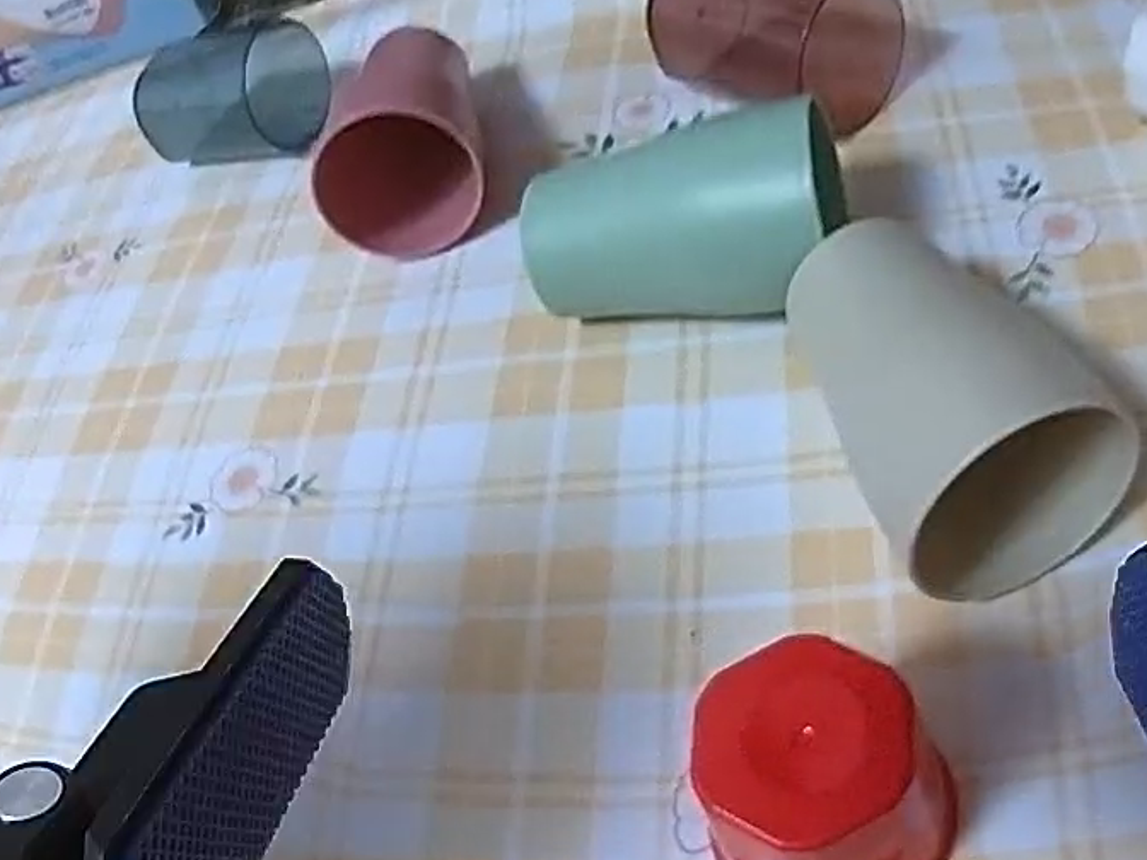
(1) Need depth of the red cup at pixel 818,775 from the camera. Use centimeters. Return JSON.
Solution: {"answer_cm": 19.4}
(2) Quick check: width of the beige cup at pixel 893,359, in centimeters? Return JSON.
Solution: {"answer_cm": 6.5}
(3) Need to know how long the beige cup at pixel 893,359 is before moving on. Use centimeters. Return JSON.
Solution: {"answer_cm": 11.8}
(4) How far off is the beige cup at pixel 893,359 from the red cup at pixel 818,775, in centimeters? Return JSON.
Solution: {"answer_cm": 11.7}
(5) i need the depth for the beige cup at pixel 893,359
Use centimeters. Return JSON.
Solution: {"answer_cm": 27.6}
